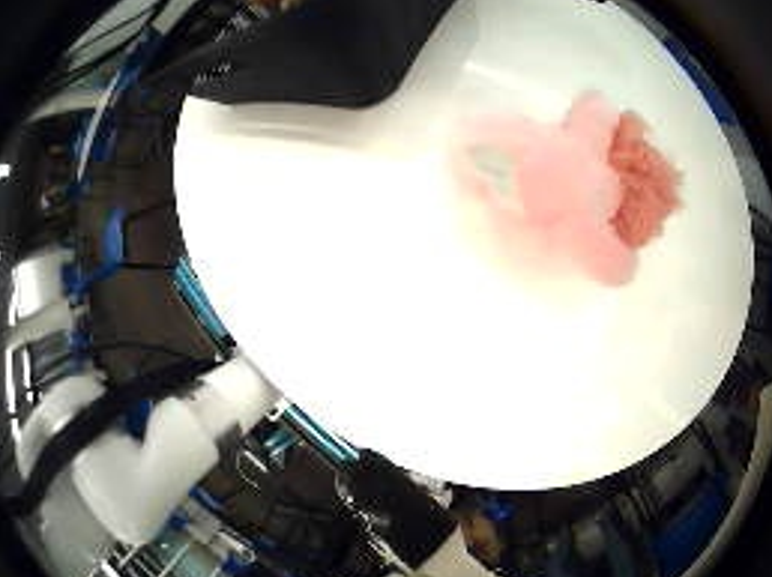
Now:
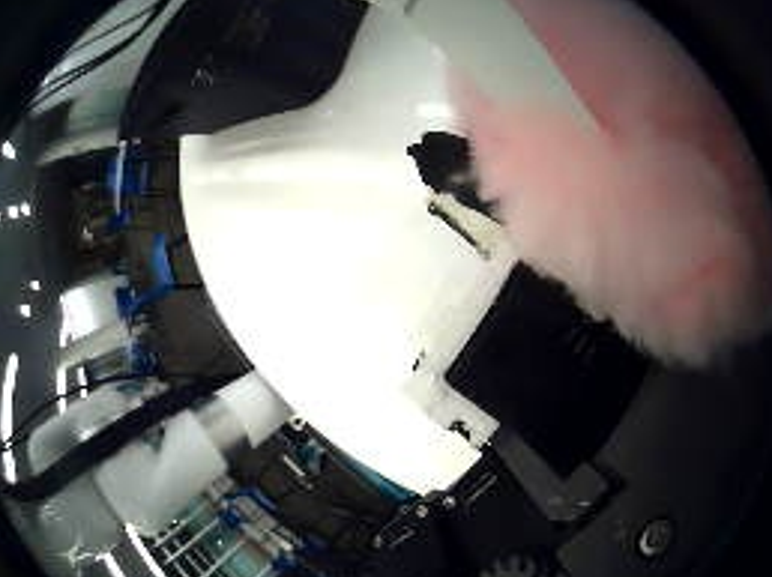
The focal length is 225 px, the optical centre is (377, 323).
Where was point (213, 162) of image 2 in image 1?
[228, 133]
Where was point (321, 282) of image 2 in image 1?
[346, 270]
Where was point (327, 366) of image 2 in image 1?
[337, 349]
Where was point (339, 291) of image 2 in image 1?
[365, 280]
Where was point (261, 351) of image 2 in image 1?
[257, 334]
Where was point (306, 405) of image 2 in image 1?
[303, 389]
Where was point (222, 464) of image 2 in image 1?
[214, 455]
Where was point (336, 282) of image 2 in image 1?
[363, 272]
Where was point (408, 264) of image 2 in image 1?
[434, 265]
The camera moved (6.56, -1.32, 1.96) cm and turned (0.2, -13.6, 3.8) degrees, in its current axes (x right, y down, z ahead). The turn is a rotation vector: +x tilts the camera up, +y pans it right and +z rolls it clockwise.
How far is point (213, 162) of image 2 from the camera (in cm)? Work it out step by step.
Same point in image 1: (228, 133)
Lens distortion: too large to triangulate
Depth by eye ≈ 21.5 cm
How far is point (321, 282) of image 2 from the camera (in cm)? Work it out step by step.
Same point in image 1: (346, 270)
Lens distortion: small
Without the rotation = (346, 270) rotated by (-0.2, 13.6, -3.8) degrees = (396, 272)
Disparity in x = 396 - 321 = 75 px
Pixels from centre = 396 - 377 = 19 px
Depth = (focal length * move right - pixels from centre * move ahead) / disparity = (225 * 6.56 - 19 * 1.96) / 75 = (1476 - 37.24) / 75 = 1438.76 / 75 = 19.2 cm
